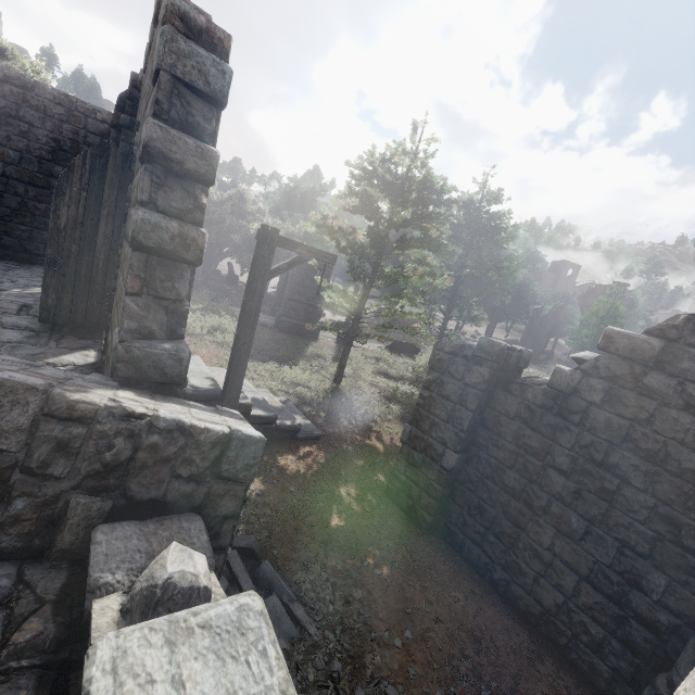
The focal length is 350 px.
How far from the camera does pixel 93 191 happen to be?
21.8 feet

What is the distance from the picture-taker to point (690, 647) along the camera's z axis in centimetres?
416

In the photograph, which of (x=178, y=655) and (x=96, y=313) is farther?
(x=96, y=313)

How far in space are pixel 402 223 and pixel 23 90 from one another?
1328 centimetres

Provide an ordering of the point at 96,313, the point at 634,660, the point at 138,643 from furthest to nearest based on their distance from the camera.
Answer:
1. the point at 96,313
2. the point at 634,660
3. the point at 138,643

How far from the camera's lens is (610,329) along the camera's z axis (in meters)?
5.36

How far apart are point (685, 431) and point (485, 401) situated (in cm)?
276

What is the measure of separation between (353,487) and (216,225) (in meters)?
26.2

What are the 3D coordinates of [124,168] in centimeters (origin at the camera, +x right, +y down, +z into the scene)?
(-440, -352, 685)

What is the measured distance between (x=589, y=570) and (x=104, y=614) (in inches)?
248

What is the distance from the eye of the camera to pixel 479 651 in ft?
16.6

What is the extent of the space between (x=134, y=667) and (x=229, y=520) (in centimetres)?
176

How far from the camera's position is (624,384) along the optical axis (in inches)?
204

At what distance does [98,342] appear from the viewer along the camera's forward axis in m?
7.04

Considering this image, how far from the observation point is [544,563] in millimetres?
5723

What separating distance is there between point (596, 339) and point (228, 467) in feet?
94.9

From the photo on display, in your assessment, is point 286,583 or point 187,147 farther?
point 286,583

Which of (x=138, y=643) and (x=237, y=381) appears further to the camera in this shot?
(x=237, y=381)

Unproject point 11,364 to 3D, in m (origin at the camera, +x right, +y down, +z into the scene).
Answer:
(-2.91, 0.15, 3.01)

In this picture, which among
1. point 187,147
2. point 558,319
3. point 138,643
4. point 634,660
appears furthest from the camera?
point 558,319

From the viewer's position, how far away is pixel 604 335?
5.41 m

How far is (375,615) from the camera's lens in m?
5.09

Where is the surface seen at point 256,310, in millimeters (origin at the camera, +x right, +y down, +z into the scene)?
(-1646, -680, 6309)
